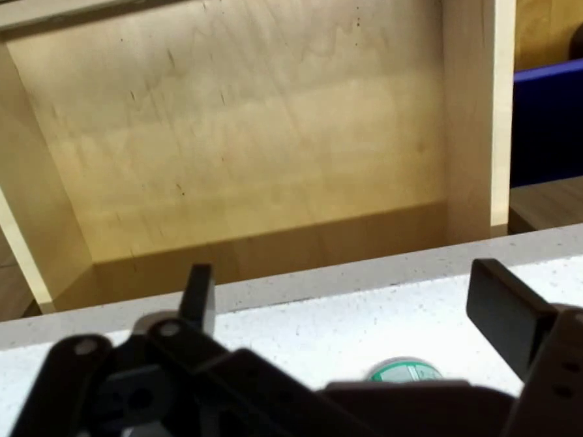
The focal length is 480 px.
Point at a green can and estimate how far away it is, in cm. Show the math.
Position in the image: (406, 368)
Endpoints: (372, 369), (436, 369)
Size in the image = 436 − 372 = 64 px
Physical size ≈ 4.1 cm
Distance from the camera = focal length × physical size / size in the image = 480 × 4.1 / 64 = 30.7 cm
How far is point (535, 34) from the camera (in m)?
1.028
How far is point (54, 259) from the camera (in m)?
0.396
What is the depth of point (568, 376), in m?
0.087
